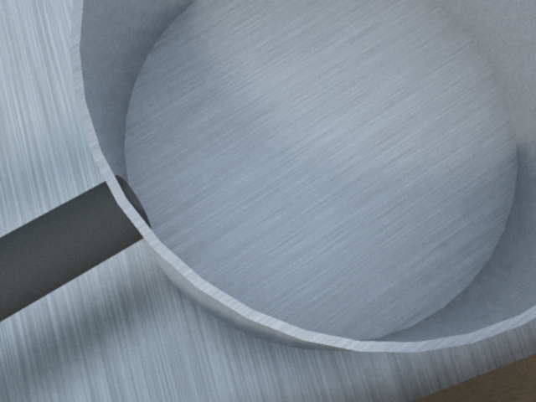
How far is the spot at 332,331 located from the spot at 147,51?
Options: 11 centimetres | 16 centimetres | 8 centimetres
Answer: 16 centimetres
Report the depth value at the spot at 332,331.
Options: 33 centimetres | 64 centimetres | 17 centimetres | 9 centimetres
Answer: 33 centimetres
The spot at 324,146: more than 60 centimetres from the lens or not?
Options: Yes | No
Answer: No
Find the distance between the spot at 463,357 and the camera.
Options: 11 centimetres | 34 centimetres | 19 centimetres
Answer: 34 centimetres
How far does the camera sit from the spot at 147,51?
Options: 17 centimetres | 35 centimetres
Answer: 35 centimetres
